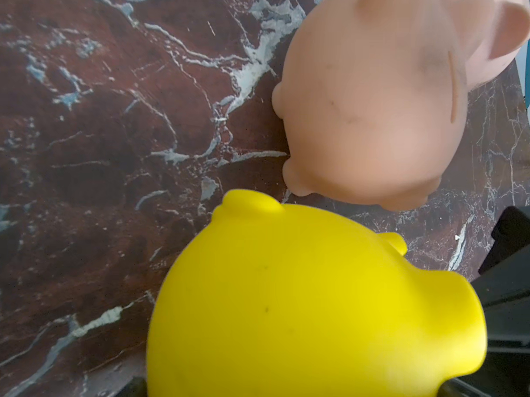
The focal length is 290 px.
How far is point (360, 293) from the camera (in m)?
0.075
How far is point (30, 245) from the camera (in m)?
0.126
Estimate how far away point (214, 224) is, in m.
0.096
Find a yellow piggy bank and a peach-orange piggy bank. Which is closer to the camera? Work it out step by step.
Yellow piggy bank: at (298, 323), depth ≈ 7.2 cm
Peach-orange piggy bank: at (374, 111), depth ≈ 13.5 cm
Compare the depths: 7.2 < 13.5
Closer: yellow piggy bank
